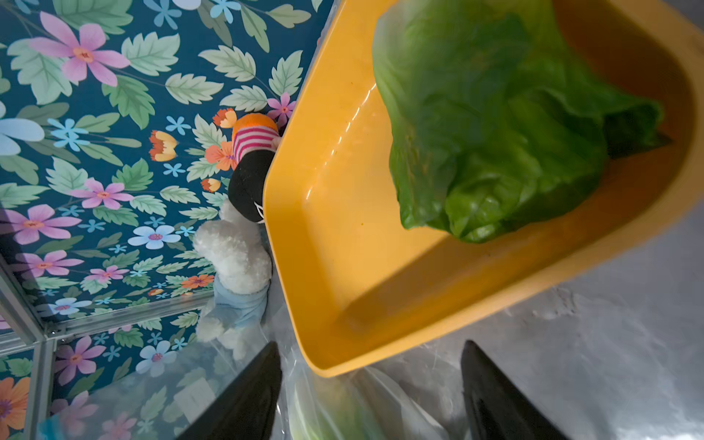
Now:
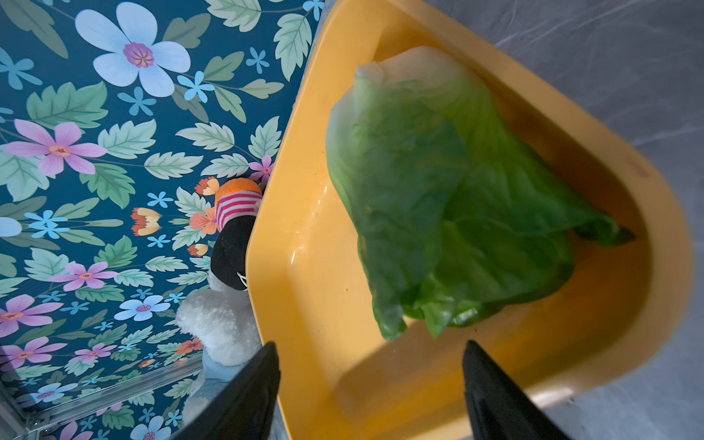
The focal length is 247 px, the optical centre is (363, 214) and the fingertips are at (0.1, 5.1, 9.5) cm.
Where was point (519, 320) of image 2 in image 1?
[531, 242]
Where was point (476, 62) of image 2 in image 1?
out of view
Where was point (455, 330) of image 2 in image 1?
[471, 247]
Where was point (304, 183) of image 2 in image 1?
[328, 116]
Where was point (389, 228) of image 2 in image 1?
[445, 109]
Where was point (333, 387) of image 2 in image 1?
[341, 312]
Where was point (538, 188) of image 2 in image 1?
[590, 81]
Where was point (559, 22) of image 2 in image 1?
out of view
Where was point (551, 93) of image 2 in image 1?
out of view
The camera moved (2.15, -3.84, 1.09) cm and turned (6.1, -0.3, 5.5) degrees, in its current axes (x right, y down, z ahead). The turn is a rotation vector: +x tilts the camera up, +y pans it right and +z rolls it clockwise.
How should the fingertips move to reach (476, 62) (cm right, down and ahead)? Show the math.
Same point in image 1: out of view, so can't triangulate
Depth ≈ 10.8 cm
Right of the camera ≈ 4.9 cm
Down from the camera ≈ -6.2 cm
From the fingertips = (right, down, depth) - fingertips = (4.9, -6.2, 10.8) - (0.1, 5.1, 9.5) = (4.8, -11.3, 1.3) cm
Between the fingers? no
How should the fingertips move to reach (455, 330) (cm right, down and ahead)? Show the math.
Same point in image 1: (471, 247)
Lens distortion: small, but non-square pixels can throw off triangulation
Depth ≈ 19.1 cm
Right of the camera ≈ 7.2 cm
Down from the camera ≈ 8.4 cm
From the fingertips = (right, down, depth) - fingertips = (7.2, 8.4, 19.1) - (0.1, 5.1, 9.5) = (7.1, 3.3, 9.6) cm
Between the fingers? no
